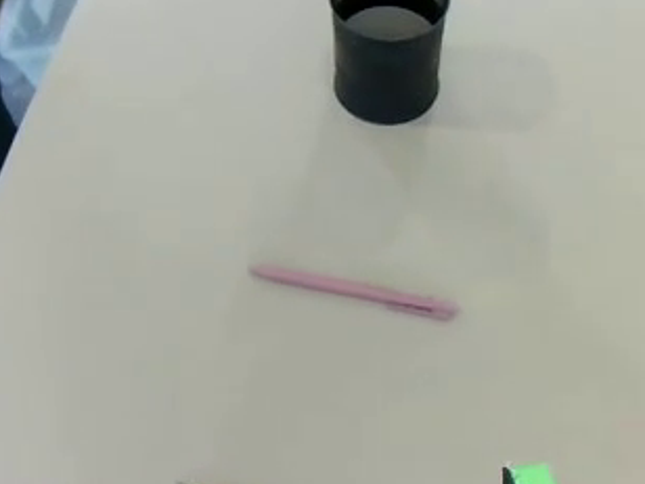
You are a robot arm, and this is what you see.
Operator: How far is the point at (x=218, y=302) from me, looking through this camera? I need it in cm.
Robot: 51.8 cm.
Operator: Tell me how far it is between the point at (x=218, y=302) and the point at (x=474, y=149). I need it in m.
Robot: 0.219 m.
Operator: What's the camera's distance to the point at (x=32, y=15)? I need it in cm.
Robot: 173.3 cm.
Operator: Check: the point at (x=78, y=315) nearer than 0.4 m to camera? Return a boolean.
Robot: False
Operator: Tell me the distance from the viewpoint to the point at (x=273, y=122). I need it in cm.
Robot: 57.8 cm.
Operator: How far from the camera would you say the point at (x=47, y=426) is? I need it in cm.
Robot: 48.5 cm.
